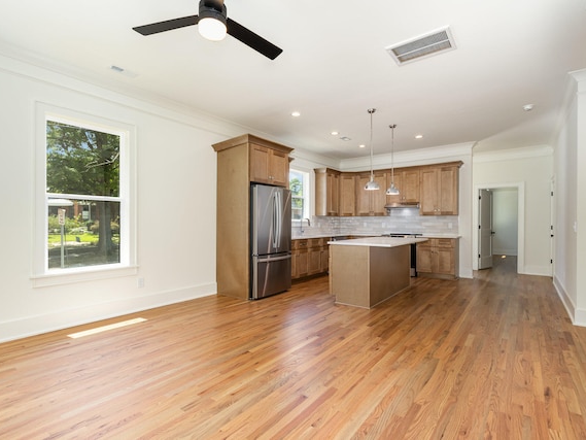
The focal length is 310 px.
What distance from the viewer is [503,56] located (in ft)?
10.2

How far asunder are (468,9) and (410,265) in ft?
14.9

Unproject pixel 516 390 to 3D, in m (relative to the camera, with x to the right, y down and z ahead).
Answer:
(1.56, 1.19, 2.17)

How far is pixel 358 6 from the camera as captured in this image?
2413mm

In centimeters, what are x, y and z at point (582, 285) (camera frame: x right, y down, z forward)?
(334, 76, 359)

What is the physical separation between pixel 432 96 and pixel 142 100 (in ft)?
12.6

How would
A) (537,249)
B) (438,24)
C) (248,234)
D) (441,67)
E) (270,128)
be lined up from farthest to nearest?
(537,249), (270,128), (248,234), (441,67), (438,24)

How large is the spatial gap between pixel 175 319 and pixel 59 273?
135 centimetres

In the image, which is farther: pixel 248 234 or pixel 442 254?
pixel 442 254

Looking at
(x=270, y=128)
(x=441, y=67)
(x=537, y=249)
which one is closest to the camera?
(x=441, y=67)

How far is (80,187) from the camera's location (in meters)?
3.67

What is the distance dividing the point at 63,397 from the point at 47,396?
0.37ft

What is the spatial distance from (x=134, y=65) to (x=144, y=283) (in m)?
2.67

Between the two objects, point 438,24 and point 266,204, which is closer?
point 438,24

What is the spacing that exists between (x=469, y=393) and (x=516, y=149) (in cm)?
694

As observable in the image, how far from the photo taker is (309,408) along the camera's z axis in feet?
6.40

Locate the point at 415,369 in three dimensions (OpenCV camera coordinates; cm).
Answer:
(98, 119, 248)

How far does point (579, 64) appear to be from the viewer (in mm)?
3313

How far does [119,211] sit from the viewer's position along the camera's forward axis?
13.2ft

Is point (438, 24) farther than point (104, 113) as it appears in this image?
No

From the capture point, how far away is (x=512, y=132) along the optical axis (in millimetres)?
5764

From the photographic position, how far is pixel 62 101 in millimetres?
3415

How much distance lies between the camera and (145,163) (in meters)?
4.16
